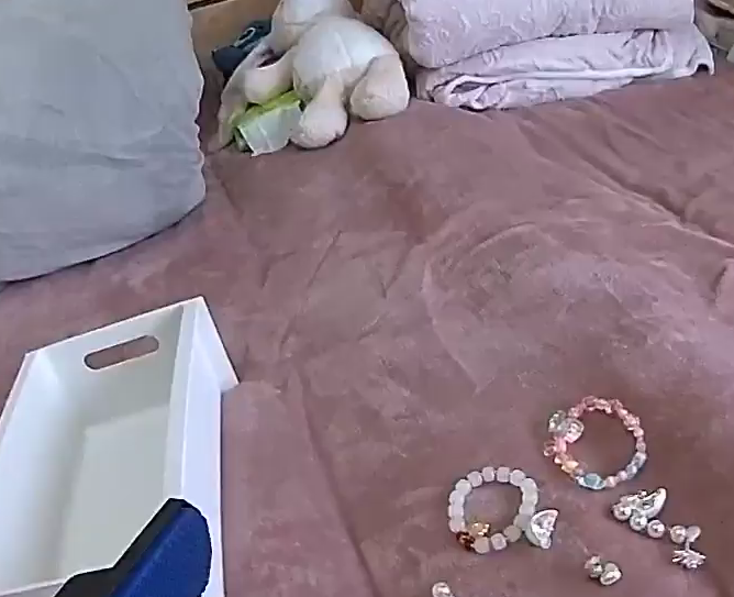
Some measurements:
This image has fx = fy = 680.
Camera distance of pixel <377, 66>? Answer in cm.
That's 106.4 centimeters.
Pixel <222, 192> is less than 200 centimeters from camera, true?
yes
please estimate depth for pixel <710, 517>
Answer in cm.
That's 36.7 centimeters.
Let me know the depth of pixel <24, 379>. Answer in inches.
It's 21.3 inches away.
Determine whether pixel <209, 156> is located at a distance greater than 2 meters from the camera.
no
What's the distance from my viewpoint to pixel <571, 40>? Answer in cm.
109.9 centimeters.
